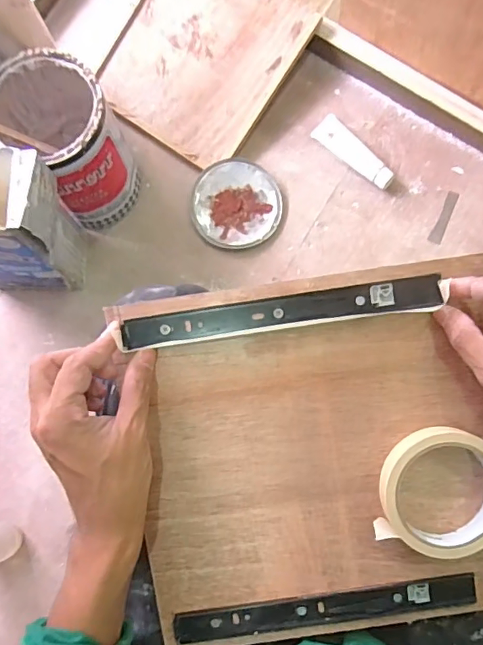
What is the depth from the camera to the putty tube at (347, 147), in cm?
84.1
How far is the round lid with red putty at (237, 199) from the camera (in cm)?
83.7
